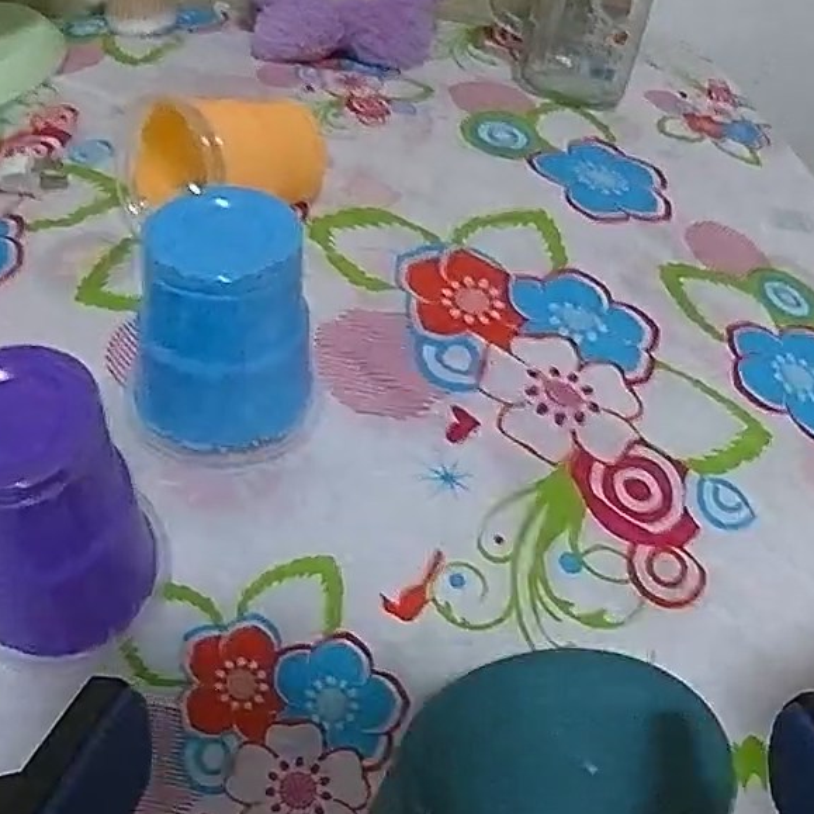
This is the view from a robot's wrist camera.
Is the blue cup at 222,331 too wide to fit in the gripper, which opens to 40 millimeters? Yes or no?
yes
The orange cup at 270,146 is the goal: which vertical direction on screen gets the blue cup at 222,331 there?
up
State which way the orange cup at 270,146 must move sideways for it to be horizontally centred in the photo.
right
